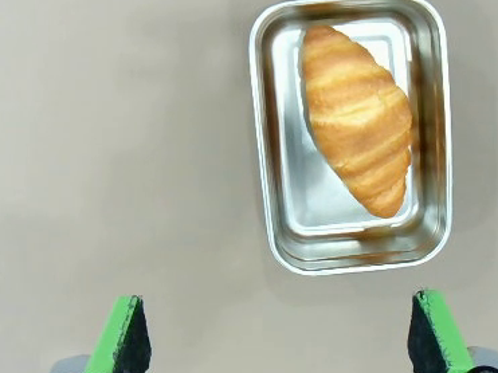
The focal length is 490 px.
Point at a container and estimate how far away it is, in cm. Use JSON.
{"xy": [321, 232], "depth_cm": 38.4}
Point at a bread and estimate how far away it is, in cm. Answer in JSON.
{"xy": [357, 110], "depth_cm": 31.3}
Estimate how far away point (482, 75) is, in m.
0.348
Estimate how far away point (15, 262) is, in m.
0.407
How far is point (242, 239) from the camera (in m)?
0.389
